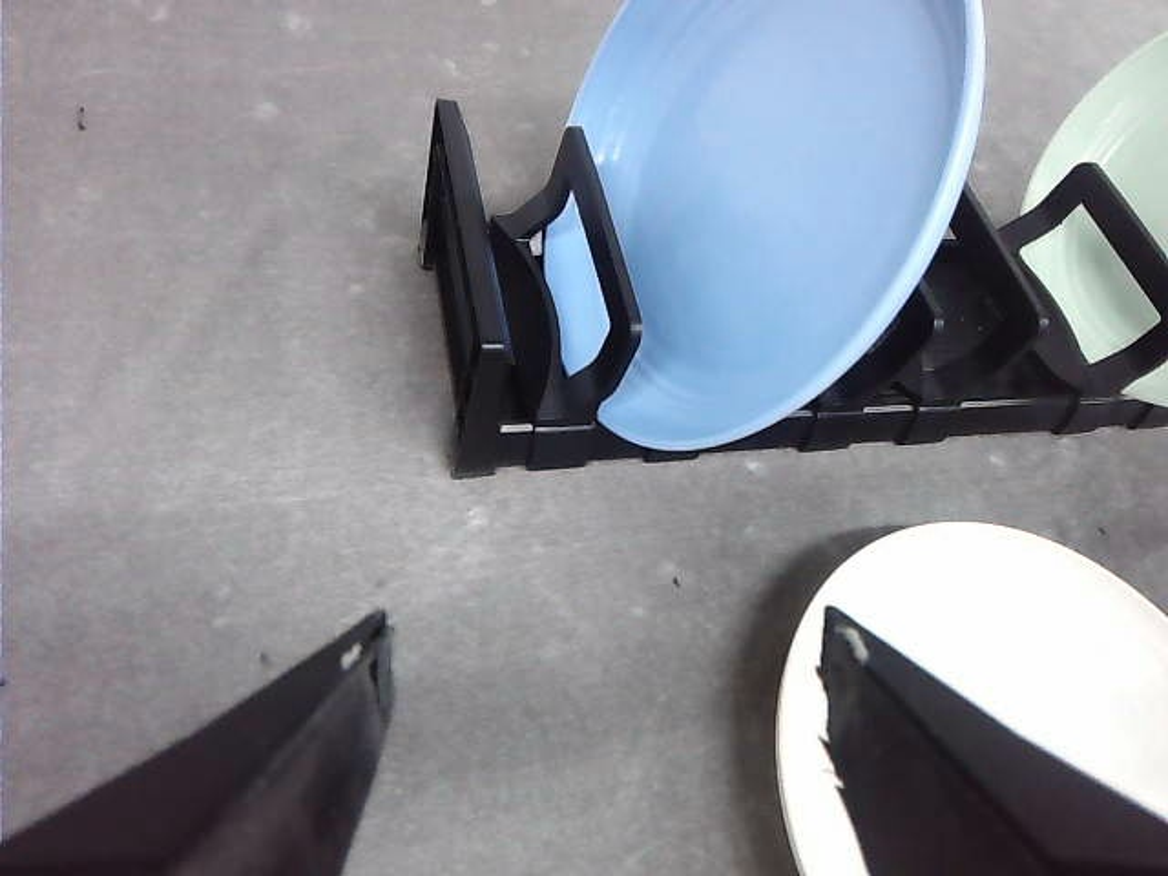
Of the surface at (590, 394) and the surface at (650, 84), the surface at (590, 394) is lower.
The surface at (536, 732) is 0.00 meters above the table.
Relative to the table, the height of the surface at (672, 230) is 0.06 meters.
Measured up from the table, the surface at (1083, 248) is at 0.05 meters.
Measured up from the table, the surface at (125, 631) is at 0.00 meters.
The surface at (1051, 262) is 0.03 meters above the table.
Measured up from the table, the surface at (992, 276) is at 0.07 meters.
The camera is 0.28 meters above the table.
